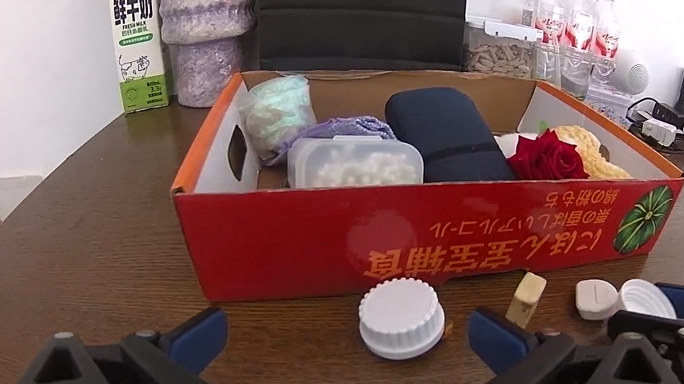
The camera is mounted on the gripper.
How much jaw opening does the white ridged lid @ x=401, y=315 require? Report lengths in metres. No need to be exact.

about 0.04 m

Of the two, the red cardboard box and the milk carton, which is closest to the camera?

the red cardboard box

what is distance of the stone-look vase @ x=206, y=0 to the camera
Report lengths in metres. No need to be exact.

about 0.39 m

From the camera, how far is the white ridged lid @ x=401, y=315? Report lengths in metres. No need to be exact.

about 0.17 m

